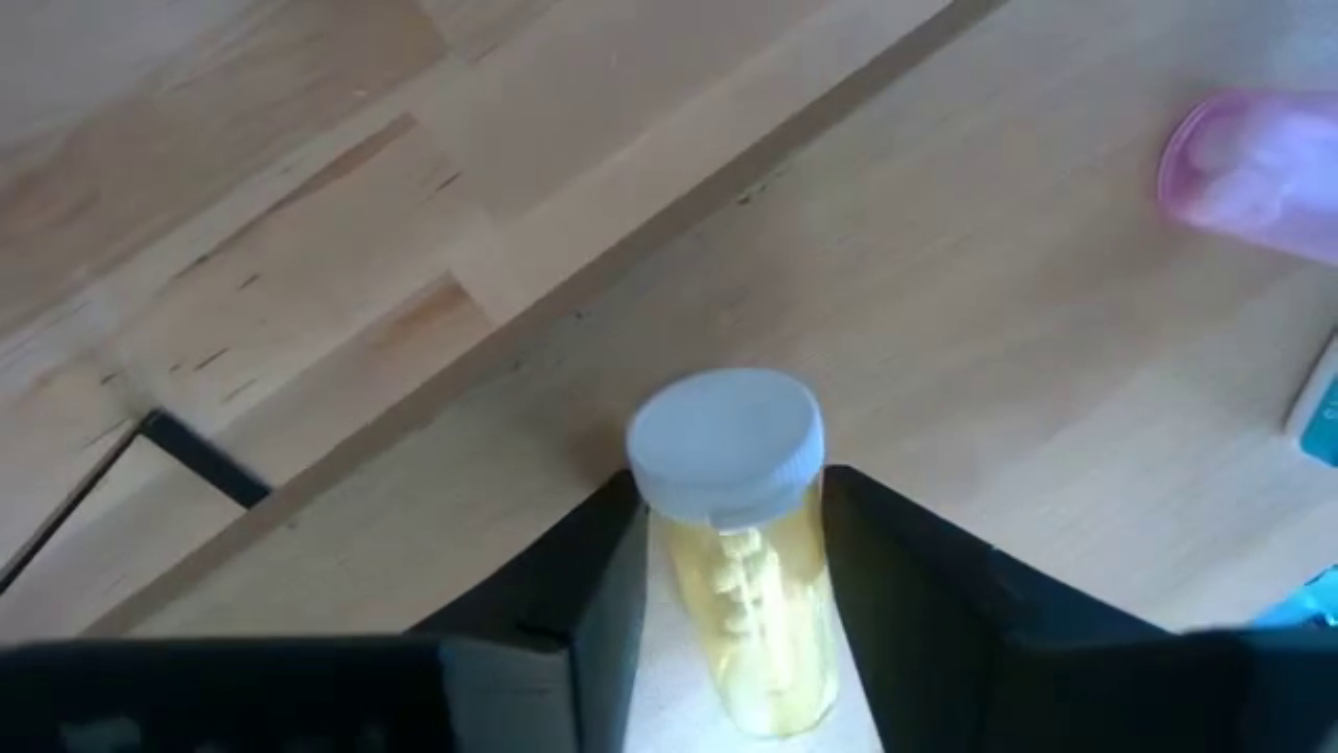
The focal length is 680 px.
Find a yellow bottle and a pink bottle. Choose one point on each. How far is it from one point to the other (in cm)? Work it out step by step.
Yellow bottle: at (732, 532), depth ~ 9.4 cm
Pink bottle: at (1249, 162), depth ~ 10.1 cm
Offset across the image ~ 9.5 cm
Depth offset = 10.1 - 9.4 = 0.7 cm
Total distance = sqrt(offset across the image**2 + depth offset**2) = sqrt(9.5**2 + 0.7**2) = 9.5 cm
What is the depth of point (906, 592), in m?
0.08
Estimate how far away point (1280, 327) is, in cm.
13.7
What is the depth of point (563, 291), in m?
0.10
